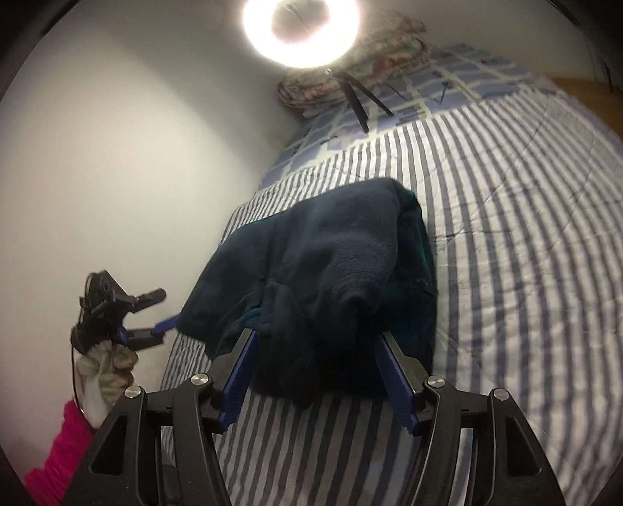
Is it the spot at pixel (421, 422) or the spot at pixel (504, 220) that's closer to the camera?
spot at pixel (421, 422)

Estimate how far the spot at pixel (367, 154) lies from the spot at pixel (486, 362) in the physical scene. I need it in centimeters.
44.0

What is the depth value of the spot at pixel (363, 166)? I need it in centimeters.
44.0

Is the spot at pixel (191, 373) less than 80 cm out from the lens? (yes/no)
Yes

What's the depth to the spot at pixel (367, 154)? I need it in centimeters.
45.5

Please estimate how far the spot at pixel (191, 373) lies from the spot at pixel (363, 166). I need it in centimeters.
52.9

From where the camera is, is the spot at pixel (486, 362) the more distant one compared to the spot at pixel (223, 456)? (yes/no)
No

